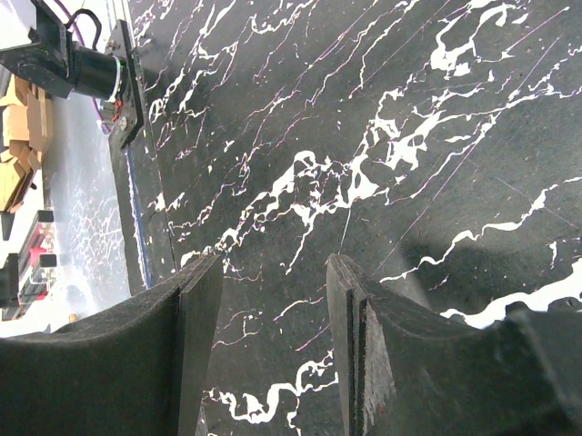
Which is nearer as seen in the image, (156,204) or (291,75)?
(291,75)

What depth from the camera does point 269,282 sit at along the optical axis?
0.279 meters

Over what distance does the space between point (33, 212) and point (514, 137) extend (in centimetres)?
116.6

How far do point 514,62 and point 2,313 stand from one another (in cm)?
123.8

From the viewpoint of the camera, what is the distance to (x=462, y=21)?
184 mm

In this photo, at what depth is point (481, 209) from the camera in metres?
0.174

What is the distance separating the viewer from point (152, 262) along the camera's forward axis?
0.429 meters

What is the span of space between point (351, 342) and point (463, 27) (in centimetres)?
17.2

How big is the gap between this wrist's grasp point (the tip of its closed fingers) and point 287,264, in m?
0.117

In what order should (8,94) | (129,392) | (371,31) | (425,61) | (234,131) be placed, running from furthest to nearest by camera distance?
(8,94), (234,131), (371,31), (425,61), (129,392)

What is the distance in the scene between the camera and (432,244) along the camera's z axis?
19.0 centimetres

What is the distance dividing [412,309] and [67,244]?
79.4 cm

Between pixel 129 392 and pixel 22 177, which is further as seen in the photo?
pixel 22 177

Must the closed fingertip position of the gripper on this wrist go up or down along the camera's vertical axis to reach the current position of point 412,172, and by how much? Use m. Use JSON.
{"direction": "up", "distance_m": 0.044}

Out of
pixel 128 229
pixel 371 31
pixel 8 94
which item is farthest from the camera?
pixel 8 94

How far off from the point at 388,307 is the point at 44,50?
0.495 meters

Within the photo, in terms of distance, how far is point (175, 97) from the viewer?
40.4 cm

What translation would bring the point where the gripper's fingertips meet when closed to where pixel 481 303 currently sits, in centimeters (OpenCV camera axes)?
(10.0, 2.3, 2.3)

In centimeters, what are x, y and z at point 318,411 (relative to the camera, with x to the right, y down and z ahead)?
(1.8, 12.8, 24.0)

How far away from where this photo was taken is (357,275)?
11.4 cm

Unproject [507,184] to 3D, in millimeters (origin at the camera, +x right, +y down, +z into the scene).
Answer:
(101, -17, 166)

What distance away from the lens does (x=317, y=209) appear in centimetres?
24.8

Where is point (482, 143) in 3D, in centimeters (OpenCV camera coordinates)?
(9.4, -3.9, 17.5)

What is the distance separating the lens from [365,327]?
9.3cm

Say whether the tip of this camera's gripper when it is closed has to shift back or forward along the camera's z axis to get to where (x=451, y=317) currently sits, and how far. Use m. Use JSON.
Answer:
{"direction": "forward", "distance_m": 0.033}

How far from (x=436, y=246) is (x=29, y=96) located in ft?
2.964

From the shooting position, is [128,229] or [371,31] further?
[128,229]
